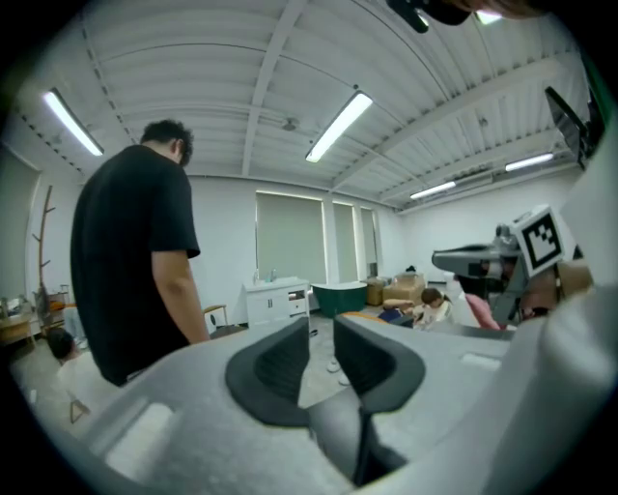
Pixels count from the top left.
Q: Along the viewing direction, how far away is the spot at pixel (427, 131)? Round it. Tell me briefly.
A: Roughly 1.5 meters from the viewpoint.
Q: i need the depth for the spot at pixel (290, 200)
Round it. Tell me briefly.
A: Looks like 3.0 meters.
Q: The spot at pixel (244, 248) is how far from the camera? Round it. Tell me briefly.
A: Depth: 2.4 meters.
